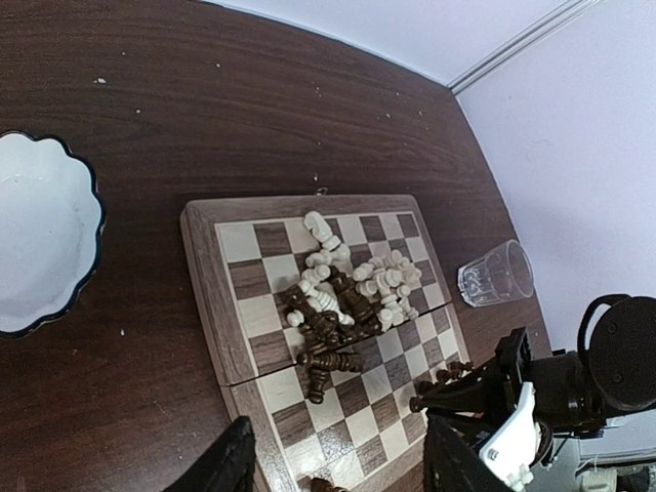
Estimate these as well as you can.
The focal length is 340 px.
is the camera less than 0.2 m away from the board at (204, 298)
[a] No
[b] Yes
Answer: a
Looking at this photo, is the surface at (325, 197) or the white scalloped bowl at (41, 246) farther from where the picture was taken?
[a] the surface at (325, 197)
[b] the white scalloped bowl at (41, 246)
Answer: a
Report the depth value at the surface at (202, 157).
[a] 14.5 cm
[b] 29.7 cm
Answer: b
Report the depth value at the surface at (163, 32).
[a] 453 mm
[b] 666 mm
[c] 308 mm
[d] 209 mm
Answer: c
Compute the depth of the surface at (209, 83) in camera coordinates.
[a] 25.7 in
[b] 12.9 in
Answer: b
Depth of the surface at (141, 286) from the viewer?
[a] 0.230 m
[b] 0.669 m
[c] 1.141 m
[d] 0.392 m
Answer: a
